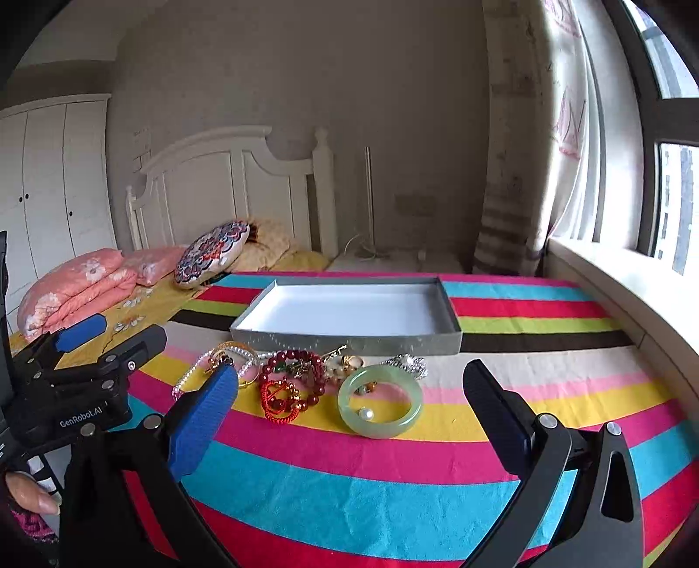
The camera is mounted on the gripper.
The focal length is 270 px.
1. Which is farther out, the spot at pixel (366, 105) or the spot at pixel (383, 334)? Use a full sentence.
Given the spot at pixel (366, 105) and the spot at pixel (383, 334), the farther one from the lens is the spot at pixel (366, 105).
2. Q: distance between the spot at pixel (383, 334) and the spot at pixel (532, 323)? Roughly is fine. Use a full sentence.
As the crow flies, the spot at pixel (383, 334) to the spot at pixel (532, 323) is 23 centimetres.
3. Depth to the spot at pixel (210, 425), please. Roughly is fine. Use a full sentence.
The camera sees the spot at pixel (210, 425) at a depth of 8 centimetres.
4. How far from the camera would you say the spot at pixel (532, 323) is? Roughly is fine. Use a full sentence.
In this image, the depth of the spot at pixel (532, 323) is roughly 34 centimetres.
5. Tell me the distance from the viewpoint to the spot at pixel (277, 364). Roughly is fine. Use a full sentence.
From where the picture was taken, the spot at pixel (277, 364) is about 30 centimetres away.
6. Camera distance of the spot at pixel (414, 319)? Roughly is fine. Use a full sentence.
The estimated depth of the spot at pixel (414, 319) from the camera is 38 centimetres.
